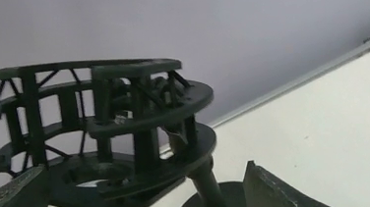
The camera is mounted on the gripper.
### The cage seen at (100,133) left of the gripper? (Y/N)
Y.

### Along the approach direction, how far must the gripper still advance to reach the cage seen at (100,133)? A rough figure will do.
1 centimetre.

